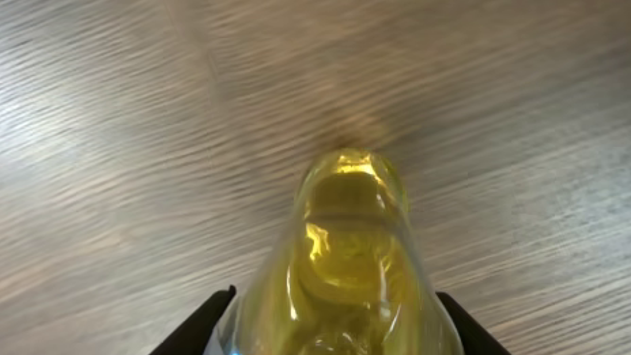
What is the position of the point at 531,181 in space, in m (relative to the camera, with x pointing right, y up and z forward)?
(0.102, -0.002, 0.205)

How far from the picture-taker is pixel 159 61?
18.3 cm

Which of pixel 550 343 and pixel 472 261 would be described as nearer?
pixel 472 261

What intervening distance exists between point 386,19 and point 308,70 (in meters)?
0.039

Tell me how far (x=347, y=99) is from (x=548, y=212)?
0.114 metres

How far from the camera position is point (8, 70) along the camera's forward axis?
183mm

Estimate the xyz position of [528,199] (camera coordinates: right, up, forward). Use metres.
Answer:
(0.102, -0.010, 0.208)

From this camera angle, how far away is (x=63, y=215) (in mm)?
208

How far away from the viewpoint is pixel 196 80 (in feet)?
0.609

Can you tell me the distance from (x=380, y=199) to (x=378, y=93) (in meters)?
0.046

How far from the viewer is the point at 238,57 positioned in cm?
18.2

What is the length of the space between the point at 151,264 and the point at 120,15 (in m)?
0.115

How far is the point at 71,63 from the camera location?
182 millimetres

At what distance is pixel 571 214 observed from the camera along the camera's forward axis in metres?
0.212

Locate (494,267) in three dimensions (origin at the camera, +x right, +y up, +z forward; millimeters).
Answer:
(91, -45, 222)

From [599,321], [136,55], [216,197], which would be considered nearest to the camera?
[136,55]

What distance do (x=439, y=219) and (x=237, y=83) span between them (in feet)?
0.372

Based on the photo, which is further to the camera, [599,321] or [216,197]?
[599,321]

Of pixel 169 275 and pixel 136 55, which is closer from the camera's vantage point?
pixel 136 55

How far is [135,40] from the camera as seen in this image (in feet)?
0.588

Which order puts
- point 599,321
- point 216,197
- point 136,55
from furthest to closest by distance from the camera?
point 599,321
point 216,197
point 136,55

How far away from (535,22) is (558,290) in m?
0.138

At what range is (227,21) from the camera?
0.580 feet
